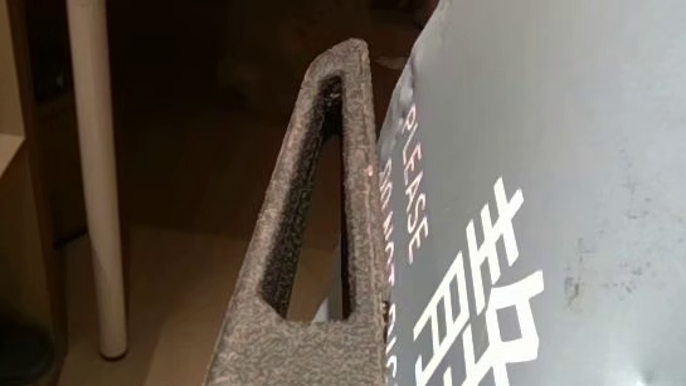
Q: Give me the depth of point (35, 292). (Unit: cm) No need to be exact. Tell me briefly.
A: Maybe 106 centimeters.
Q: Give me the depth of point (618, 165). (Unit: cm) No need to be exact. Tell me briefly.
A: Maybe 9 centimeters.
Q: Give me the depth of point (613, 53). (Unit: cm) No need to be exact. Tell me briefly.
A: Maybe 10 centimeters.
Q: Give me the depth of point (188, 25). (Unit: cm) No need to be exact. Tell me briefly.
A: Maybe 187 centimeters.
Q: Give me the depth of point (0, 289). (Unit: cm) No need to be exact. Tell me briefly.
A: Maybe 106 centimeters.
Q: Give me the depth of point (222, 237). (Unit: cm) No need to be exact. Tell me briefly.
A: Maybe 141 centimeters.
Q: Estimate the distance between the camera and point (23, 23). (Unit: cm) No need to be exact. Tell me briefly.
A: Close to 83 centimeters.
